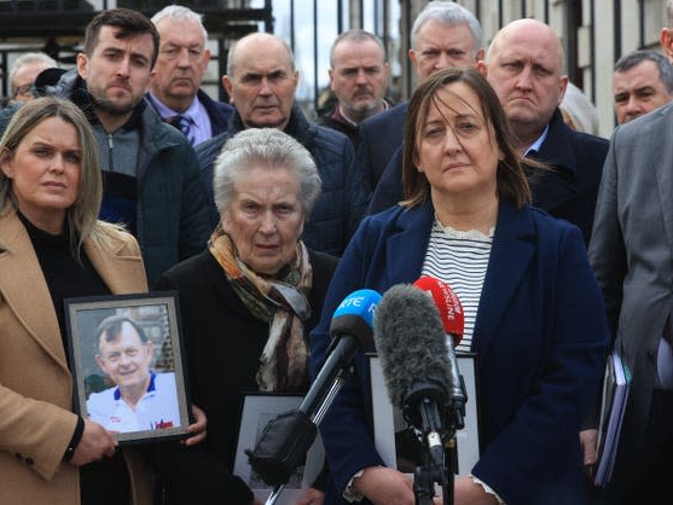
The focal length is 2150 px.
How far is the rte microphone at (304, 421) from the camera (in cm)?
437.8
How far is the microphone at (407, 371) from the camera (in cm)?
429.8
